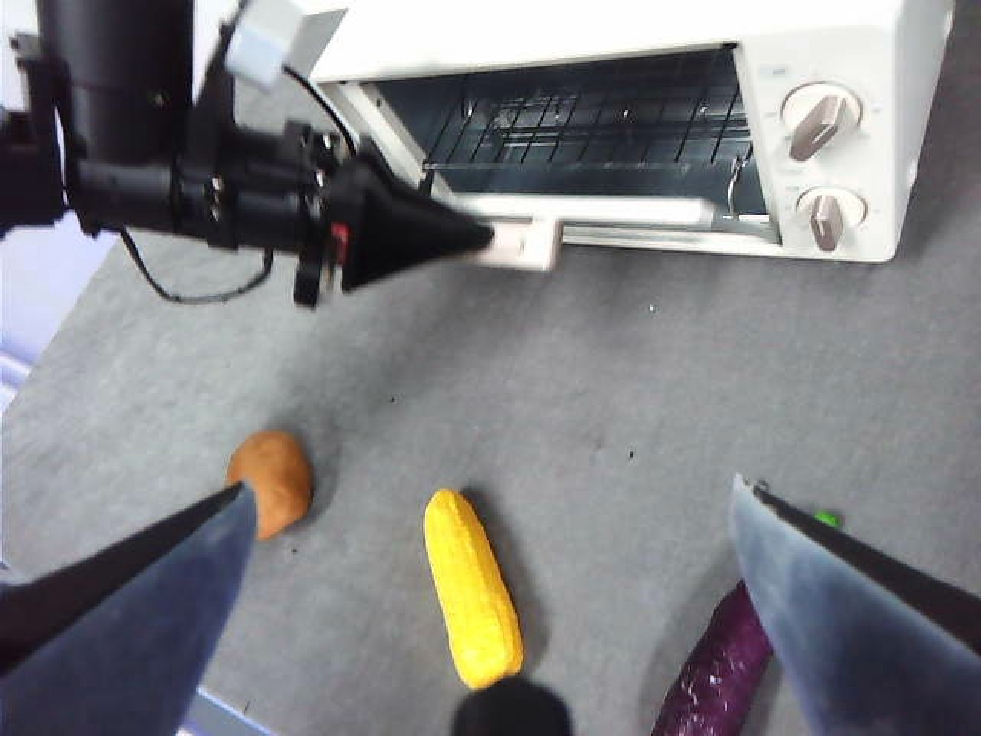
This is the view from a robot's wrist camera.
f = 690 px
Give me the longest visible dimension of the yellow corn cob. [millimeters] Digits only.
127
How much jaw opening does the yellow corn cob require, in millimeters? Digits only.
42
